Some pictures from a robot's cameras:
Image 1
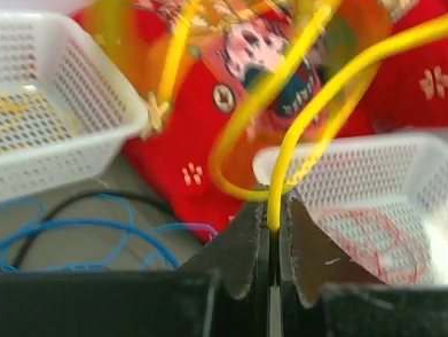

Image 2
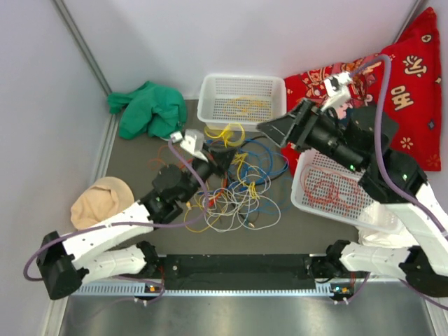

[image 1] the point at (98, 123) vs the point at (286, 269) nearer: The point at (286, 269)
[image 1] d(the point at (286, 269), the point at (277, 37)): 608 millimeters
